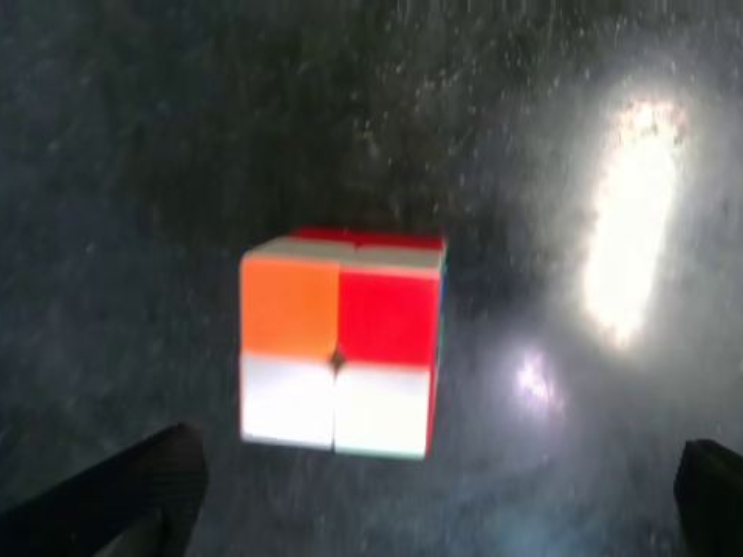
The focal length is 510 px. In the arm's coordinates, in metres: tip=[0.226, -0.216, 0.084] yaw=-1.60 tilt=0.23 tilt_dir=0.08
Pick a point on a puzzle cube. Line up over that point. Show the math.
Puzzle cube: at (338, 287)
Spot straight below the gripper: (457, 307)
Gap right in the image ≈ -0.030 m
Gap up in the image ≈ 0.020 m
Image right, in the arm's axes = (cos(yaw), sin(yaw)) = (cos(-1.60), sin(-1.60)) = (-0.029, -1.000)
Image up, in the arm's axes = (-sin(yaw), cos(yaw)) = (1.000, -0.029)
Move = gap right * image right + gap up * image up = -0.030 * (-0.029, -1.000) + 0.020 * (1.000, -0.029) = (0.021, 0.029) m
New position = tip + move = (0.226, -0.216) + (0.021, 0.029) = (0.247, -0.187) m
Length of the move = sqrt(0.021^2 + 0.029^2) = 0.036 m
Already lined up (within 0.02 m)? 0.036 >= 0.02, so no
